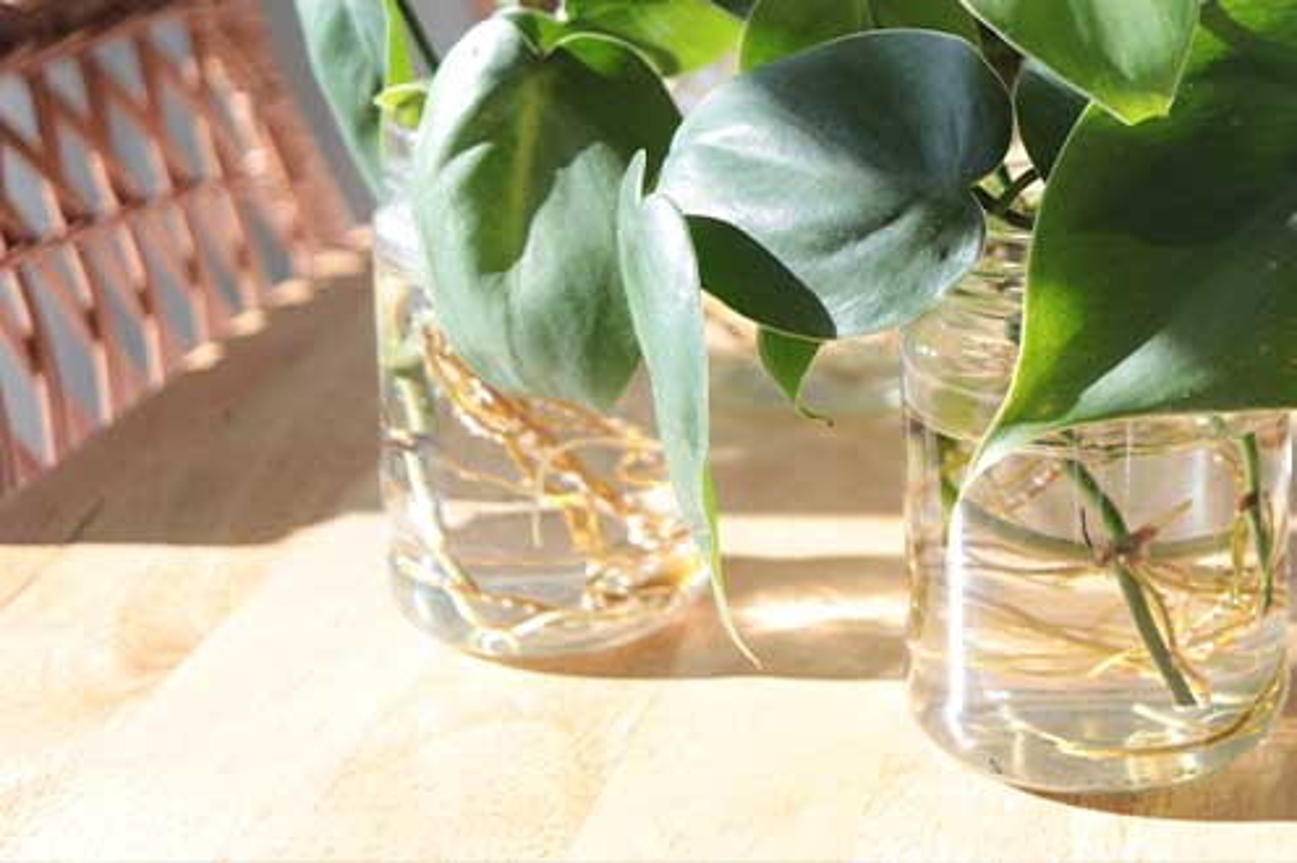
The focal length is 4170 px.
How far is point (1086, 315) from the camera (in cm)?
72.4
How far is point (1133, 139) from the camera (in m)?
0.73
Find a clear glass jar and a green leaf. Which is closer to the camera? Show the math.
Clear glass jar: at (1086, 568), depth ≈ 80.7 cm
Green leaf: at (1272, 220), depth ≈ 73.3 cm
Compare the depths: 73.3 < 80.7
Answer: green leaf
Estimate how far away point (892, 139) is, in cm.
74.7
